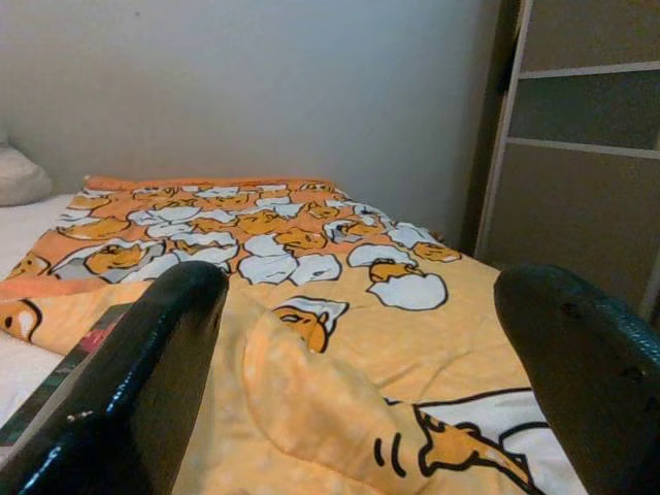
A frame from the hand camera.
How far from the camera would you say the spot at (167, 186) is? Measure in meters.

1.289

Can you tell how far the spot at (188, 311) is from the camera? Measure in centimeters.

7.7

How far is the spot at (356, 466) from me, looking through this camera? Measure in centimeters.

31.5

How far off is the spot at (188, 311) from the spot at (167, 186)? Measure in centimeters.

131.1

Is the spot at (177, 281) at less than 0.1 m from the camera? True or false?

true

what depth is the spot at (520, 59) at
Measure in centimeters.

142.2

